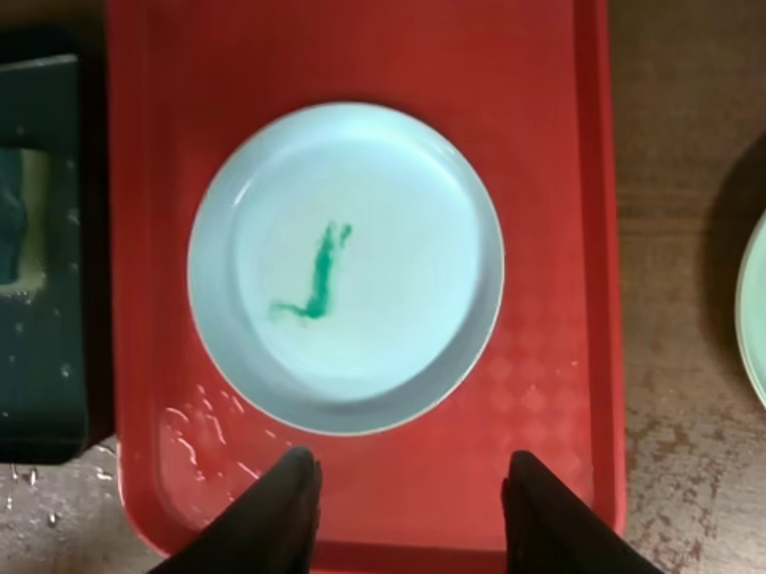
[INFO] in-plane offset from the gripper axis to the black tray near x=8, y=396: Left by 10.8 inches; down by 5.7 inches
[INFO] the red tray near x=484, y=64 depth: 11.8 inches
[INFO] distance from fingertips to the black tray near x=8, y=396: 14.9 inches
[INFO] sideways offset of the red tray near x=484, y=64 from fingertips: Right by 1.7 inches
